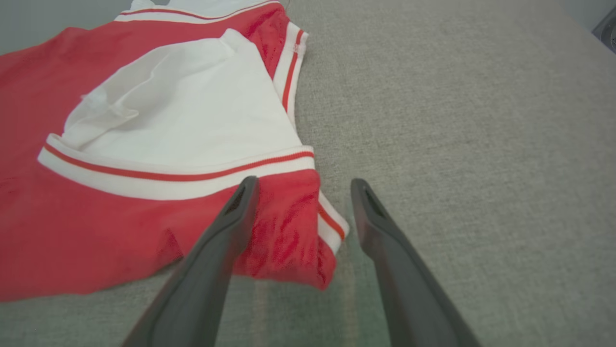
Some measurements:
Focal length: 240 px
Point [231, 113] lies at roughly 14.2 cm from the camera.
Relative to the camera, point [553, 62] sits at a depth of 16.0 cm.
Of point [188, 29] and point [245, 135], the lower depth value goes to point [245, 135].
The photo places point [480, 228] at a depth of 11.1 cm.
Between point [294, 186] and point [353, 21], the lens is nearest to point [294, 186].
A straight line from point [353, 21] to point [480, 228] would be 17.7 cm long.
